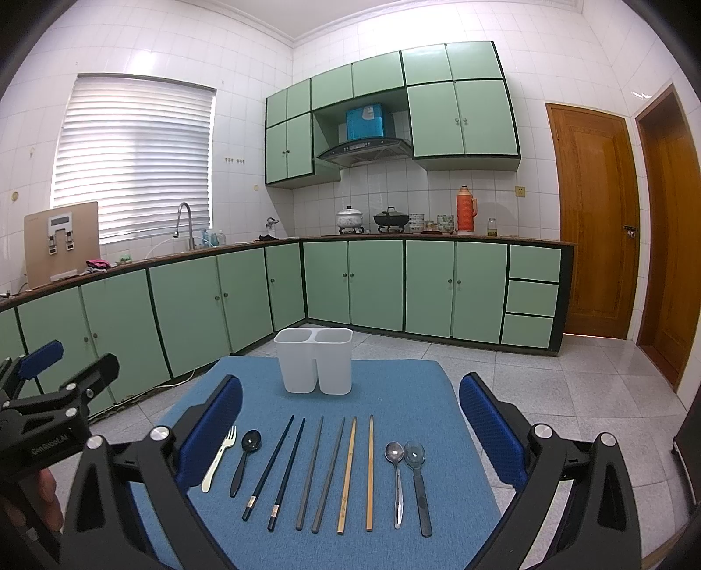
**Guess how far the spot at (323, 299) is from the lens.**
Approximately 7.9 feet.

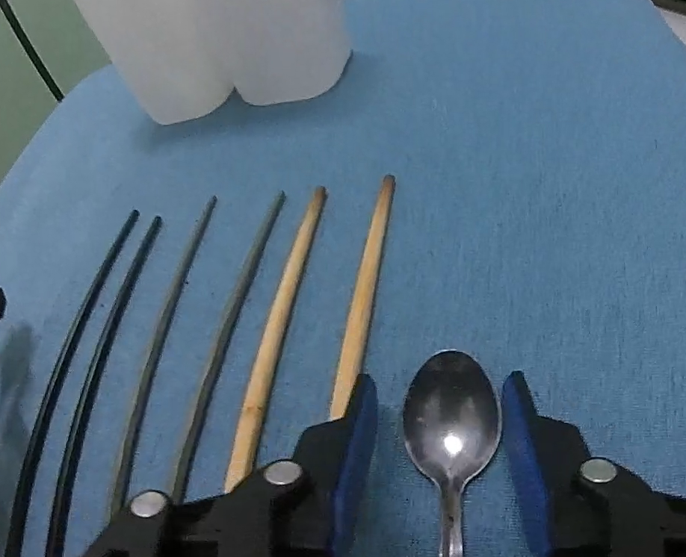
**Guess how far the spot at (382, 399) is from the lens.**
Approximately 0.5 feet.

